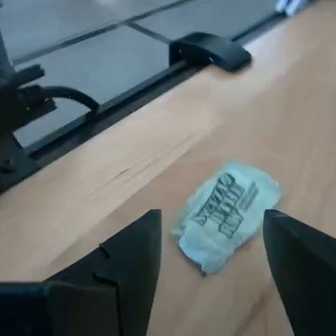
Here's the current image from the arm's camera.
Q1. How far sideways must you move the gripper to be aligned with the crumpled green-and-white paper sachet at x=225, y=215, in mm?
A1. right: 7

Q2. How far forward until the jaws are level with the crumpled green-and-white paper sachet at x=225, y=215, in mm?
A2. 17

